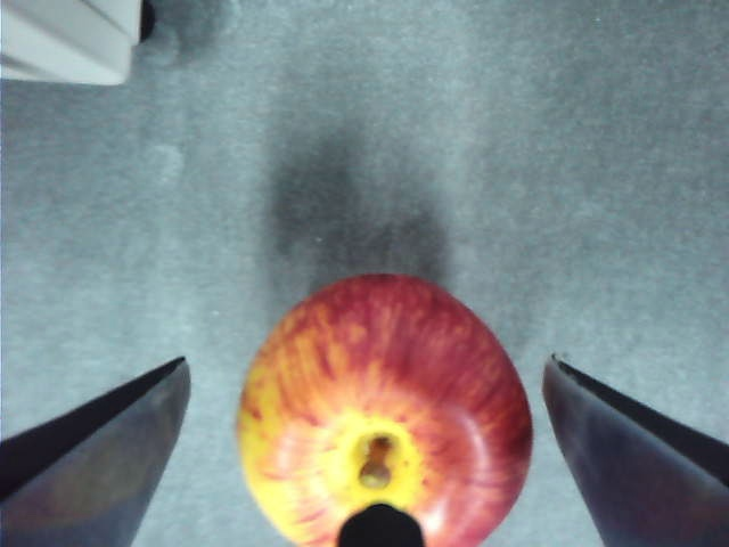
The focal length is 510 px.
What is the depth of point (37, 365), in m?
0.18
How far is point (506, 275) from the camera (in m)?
0.18
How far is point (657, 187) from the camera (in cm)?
17.2
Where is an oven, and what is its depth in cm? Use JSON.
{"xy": [68, 40], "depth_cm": 12.1}
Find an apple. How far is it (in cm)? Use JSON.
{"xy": [386, 410], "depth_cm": 11.2}
